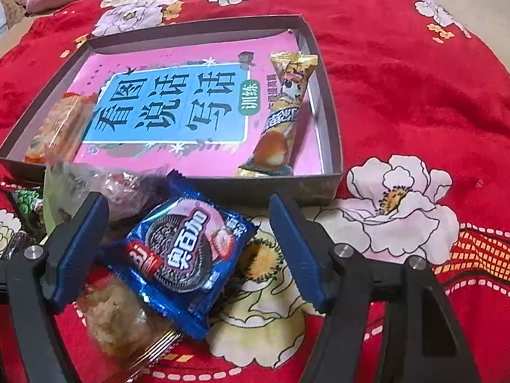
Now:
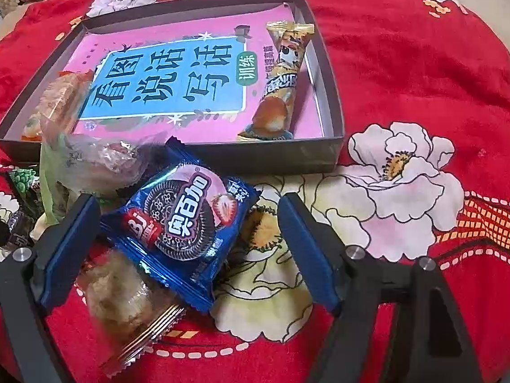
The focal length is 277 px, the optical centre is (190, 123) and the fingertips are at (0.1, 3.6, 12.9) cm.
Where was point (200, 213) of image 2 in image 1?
[199, 247]
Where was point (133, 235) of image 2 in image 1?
[134, 266]
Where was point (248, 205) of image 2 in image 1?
[246, 238]
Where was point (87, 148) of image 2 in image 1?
[90, 178]
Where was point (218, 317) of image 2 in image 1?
[213, 343]
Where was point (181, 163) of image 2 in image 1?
[182, 198]
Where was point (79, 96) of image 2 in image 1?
[83, 119]
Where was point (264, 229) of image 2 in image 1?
[260, 260]
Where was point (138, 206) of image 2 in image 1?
[139, 239]
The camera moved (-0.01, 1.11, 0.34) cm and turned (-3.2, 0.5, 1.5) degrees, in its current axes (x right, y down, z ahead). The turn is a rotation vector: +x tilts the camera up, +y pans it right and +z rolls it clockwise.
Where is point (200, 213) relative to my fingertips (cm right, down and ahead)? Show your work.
Match in image 1: (199, 247)
Lens distortion: too large to triangulate
Estimated depth ≈ 13.0 cm
Right of the camera ≈ 0.5 cm
Down from the camera ≈ 4.4 cm
From the fingertips = (right, down, depth) − fingertips = (0.5, 4.4, 13.0) − (0.1, 3.6, 12.9) = (0.4, 0.8, 0.1) cm
Between the fingers? yes
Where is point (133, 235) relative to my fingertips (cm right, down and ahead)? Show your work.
Match in image 1: (134, 266)
Lens distortion: too large to triangulate
Estimated depth ≈ 12.3 cm
Right of the camera ≈ -2.7 cm
Down from the camera ≈ 5.4 cm
From the fingertips = (right, down, depth) − fingertips = (-2.7, 5.4, 12.3) − (0.1, 3.6, 12.9) = (-2.8, 1.8, -0.6) cm
Between the fingers? maybe
